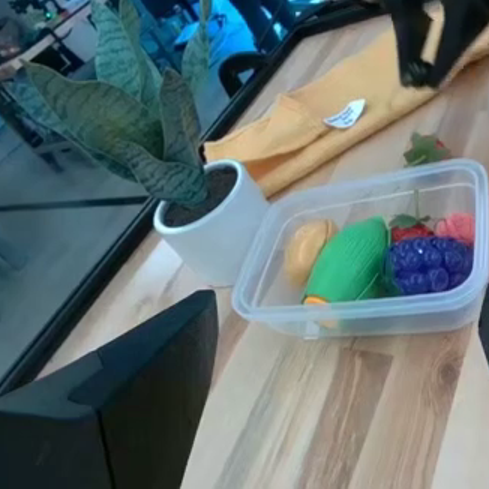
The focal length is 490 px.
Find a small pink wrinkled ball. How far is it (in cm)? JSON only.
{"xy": [456, 227], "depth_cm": 33.1}
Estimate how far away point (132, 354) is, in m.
0.073
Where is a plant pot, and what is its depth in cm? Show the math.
Position in the image: (210, 242)
Edge pixels: (181, 256), (259, 188)
Size in the image = √((259 - 181)² + (256 - 188)²) = 103 px
Physical size ≈ 9.0 cm
Depth = focal length × physical size / size in the image = 490 × 9.0 / 103 = 42.8 cm
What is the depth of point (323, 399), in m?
0.315
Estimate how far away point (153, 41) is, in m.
3.799
